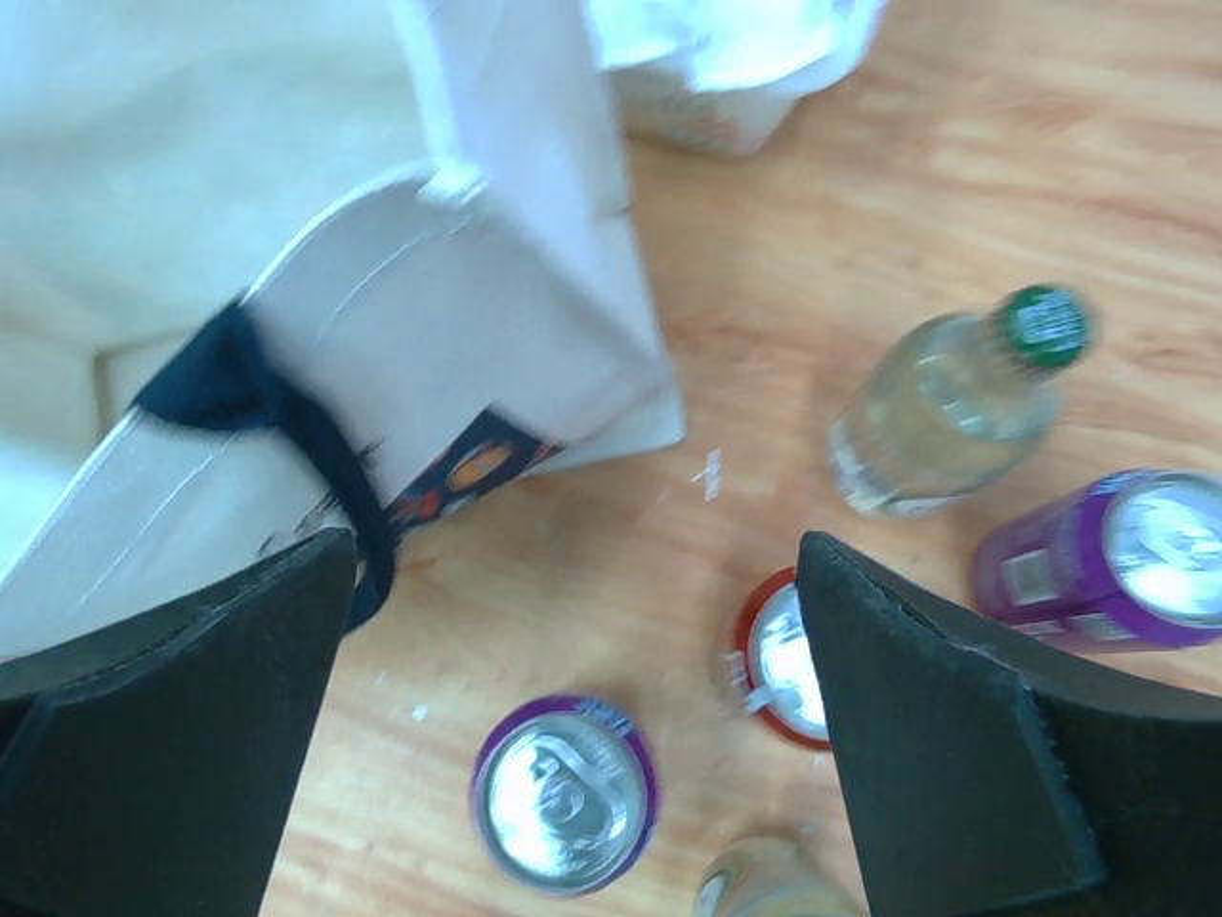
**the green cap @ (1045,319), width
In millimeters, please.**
24

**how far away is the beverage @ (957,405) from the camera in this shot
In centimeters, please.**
25.6

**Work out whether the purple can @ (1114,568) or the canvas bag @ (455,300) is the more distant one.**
purple can

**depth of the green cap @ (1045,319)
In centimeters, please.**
21.6

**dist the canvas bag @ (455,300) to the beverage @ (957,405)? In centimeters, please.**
17.4

